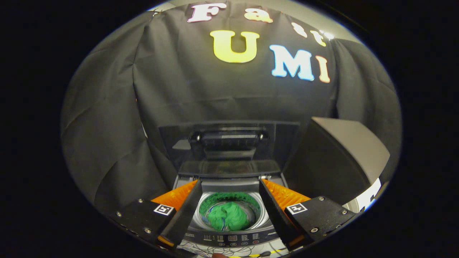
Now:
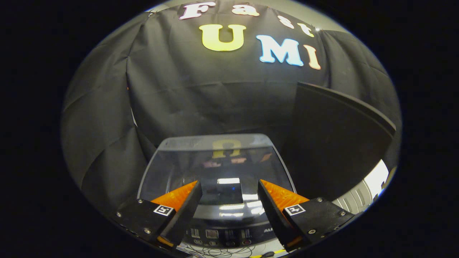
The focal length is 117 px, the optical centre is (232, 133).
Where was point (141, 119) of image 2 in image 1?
[152, 133]
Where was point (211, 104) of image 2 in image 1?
[222, 118]
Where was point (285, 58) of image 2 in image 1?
[297, 72]
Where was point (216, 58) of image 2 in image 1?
[228, 70]
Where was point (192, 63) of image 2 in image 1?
[203, 76]
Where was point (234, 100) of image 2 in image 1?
[244, 115]
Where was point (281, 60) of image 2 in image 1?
[293, 74]
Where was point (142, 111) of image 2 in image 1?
[153, 125]
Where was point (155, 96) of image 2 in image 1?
[166, 110]
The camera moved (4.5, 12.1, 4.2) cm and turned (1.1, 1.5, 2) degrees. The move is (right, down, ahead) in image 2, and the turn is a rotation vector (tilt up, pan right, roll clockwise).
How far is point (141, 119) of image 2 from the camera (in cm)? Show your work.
In image 1: (152, 133)
Lens distortion: too large to triangulate
Depth by eye ≈ 55.7 cm
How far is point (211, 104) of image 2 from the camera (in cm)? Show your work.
In image 1: (222, 118)
Lens distortion: too large to triangulate
Depth by eye ≈ 71.4 cm
